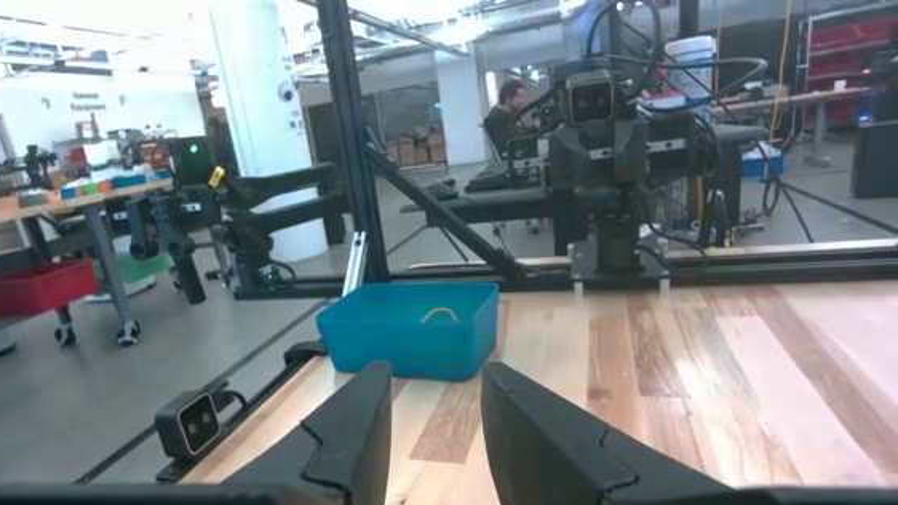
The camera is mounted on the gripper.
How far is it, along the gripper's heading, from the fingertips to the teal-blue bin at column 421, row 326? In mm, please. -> 377 mm.
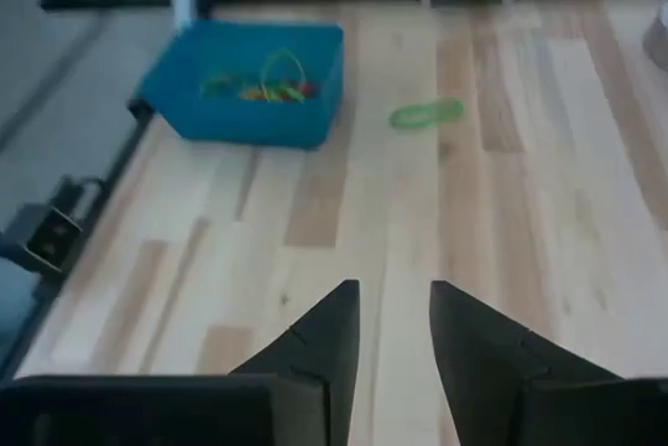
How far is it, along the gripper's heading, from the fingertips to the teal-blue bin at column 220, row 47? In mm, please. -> 406 mm.
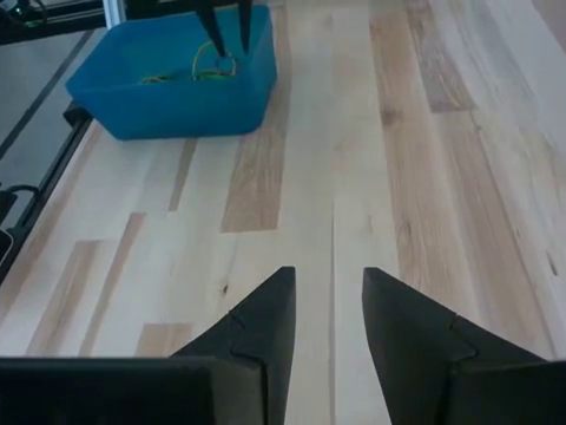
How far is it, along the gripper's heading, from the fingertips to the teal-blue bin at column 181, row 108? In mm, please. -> 273 mm.
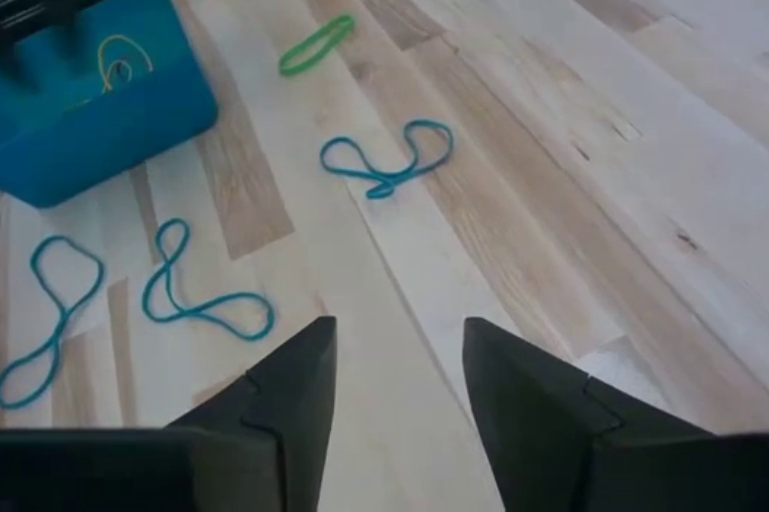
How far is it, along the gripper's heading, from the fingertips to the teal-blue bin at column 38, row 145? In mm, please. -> 238 mm.
